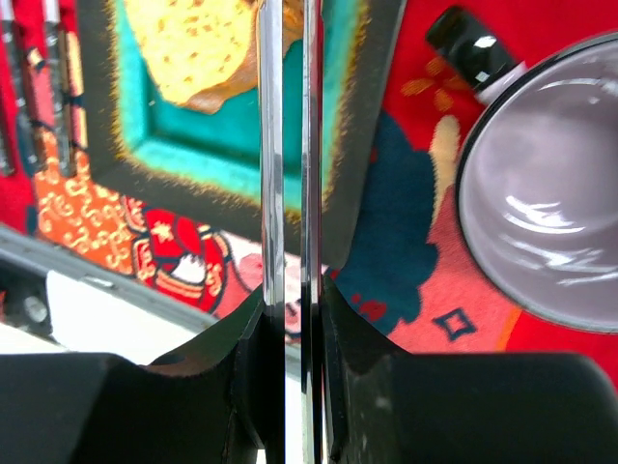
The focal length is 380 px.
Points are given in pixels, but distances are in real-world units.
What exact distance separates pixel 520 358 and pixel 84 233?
368 mm

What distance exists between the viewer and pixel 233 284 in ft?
0.918

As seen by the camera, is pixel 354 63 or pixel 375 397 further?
pixel 354 63

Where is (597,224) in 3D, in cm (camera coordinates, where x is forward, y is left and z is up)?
(17.7, -13.5, 0.5)

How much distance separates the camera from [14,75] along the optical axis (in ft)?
0.957

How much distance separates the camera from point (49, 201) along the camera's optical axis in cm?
33.8

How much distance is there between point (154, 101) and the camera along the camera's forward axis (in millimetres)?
252

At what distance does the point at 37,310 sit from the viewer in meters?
0.414

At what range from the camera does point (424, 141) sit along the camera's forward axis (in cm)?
19.8

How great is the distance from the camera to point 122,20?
23.4cm

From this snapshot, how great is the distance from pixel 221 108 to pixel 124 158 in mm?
88

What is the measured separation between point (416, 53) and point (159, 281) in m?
0.248

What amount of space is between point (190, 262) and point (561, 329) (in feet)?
0.804

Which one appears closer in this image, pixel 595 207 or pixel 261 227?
pixel 595 207

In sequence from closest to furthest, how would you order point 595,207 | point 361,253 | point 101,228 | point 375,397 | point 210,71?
point 375,397
point 595,207
point 210,71
point 361,253
point 101,228

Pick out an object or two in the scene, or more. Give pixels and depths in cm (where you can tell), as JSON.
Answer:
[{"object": "tong blades", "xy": [272, 145]}, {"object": "grey cup", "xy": [550, 214], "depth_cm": 18.4}]

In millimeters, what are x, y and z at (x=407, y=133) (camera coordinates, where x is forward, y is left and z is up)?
(200, -51, 53)

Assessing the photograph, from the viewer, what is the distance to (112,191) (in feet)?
0.996
